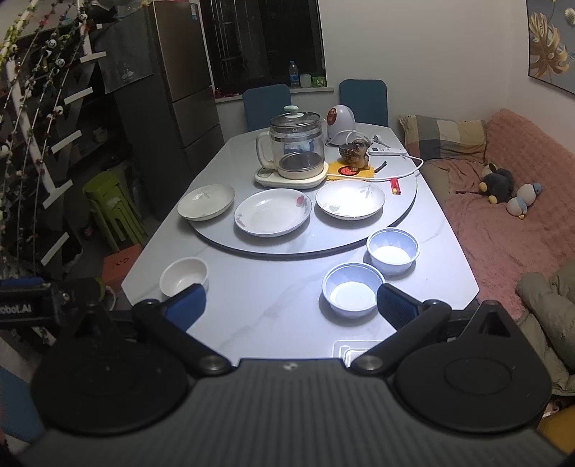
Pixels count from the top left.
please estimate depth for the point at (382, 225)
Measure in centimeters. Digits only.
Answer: 64.0
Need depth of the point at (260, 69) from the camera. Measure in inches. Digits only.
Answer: 75.5
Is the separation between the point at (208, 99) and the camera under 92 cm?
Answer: No
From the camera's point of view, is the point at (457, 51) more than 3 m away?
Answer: No
